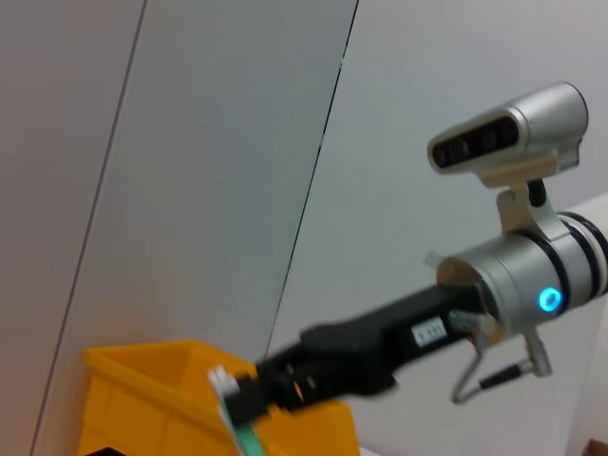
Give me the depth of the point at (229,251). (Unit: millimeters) 661 millimeters
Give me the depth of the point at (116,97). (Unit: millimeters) 451 millimeters
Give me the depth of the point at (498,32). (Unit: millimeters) 749 millimeters
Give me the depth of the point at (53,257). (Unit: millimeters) 434 millimeters
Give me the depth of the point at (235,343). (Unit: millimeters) 729 millimeters
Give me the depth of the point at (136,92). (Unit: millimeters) 468 millimeters
